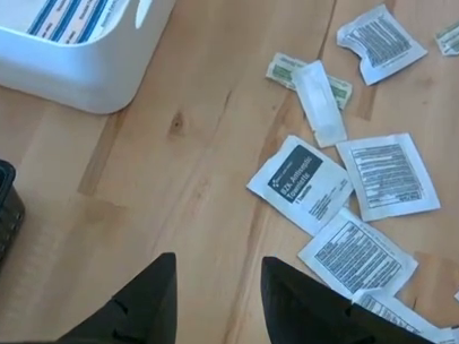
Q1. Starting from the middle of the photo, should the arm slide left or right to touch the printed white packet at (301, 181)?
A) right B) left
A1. A

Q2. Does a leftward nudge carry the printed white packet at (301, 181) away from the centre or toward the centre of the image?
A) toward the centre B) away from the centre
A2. A

